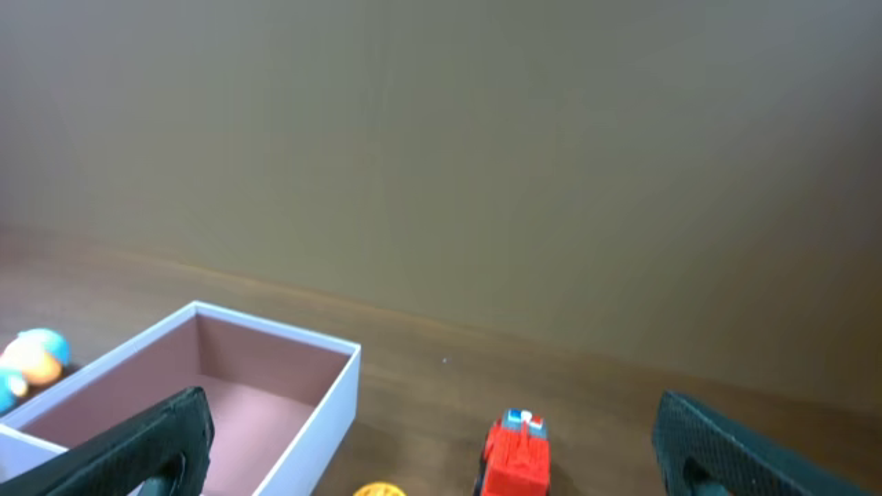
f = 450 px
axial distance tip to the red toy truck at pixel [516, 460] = 181 mm.
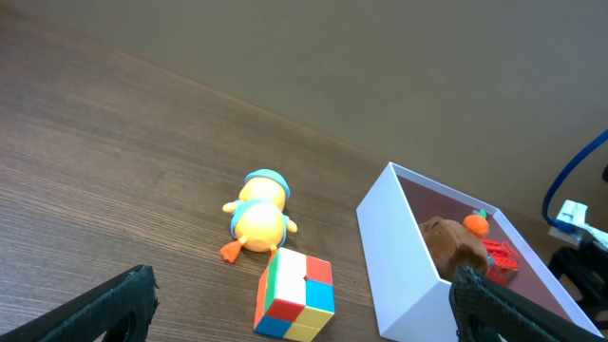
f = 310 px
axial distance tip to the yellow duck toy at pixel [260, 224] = 168 mm.
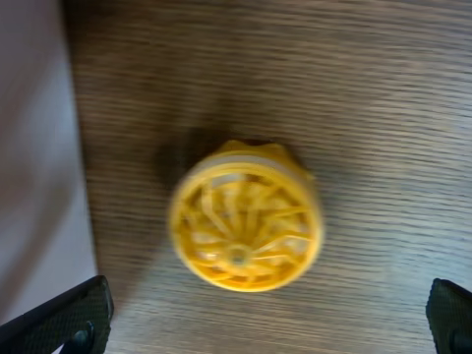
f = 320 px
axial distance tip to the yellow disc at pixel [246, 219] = 16 mm.
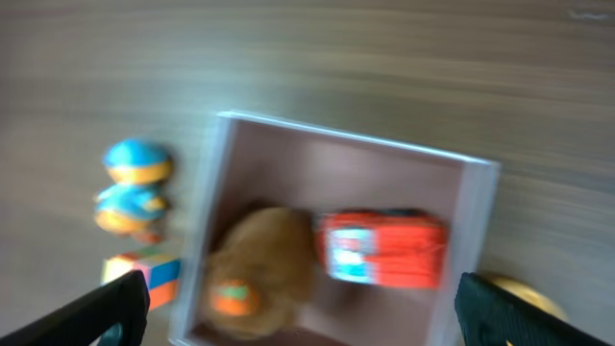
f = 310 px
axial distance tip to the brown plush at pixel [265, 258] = 116 mm.
